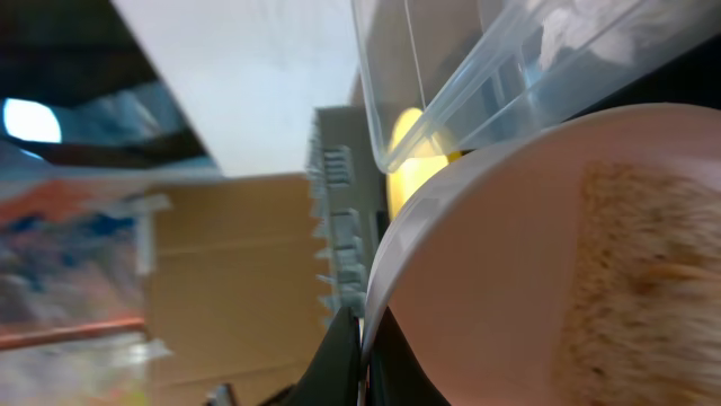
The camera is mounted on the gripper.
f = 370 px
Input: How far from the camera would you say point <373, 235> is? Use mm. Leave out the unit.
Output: 529
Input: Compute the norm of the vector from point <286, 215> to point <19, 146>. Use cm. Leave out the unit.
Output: 82.7
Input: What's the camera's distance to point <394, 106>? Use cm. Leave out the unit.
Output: 21.1
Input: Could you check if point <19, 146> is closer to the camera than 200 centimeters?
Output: Yes
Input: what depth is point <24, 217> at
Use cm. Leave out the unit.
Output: 111.9
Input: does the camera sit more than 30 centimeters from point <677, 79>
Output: No
